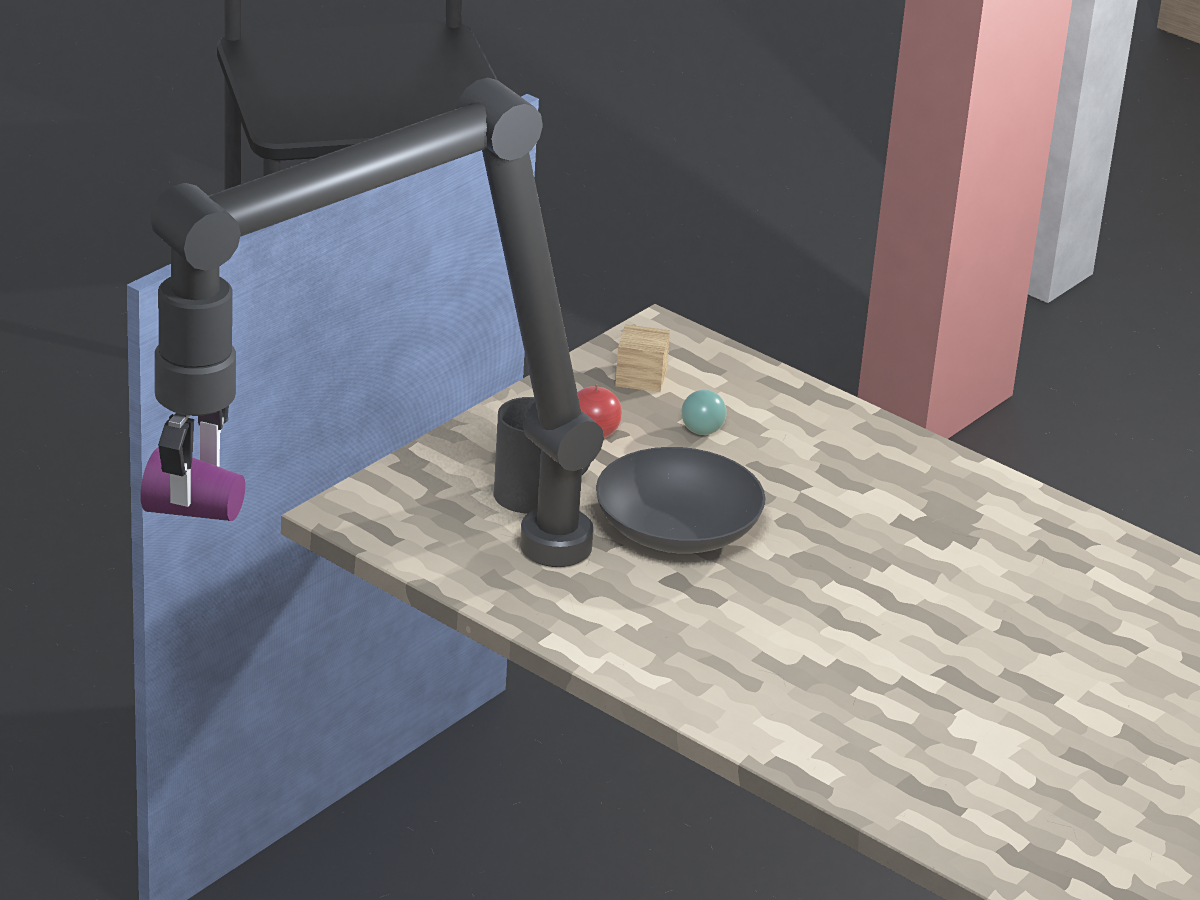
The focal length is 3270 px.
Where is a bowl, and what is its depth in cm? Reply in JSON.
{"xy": [680, 499], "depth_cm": 386.1}
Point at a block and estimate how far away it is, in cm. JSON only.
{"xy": [642, 358], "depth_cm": 405.0}
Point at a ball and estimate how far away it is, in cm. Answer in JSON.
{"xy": [703, 412], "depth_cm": 395.8}
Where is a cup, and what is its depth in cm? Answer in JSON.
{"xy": [205, 491], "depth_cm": 337.0}
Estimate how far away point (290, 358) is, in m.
4.06
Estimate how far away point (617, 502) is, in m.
3.83
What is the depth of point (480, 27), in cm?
666.1
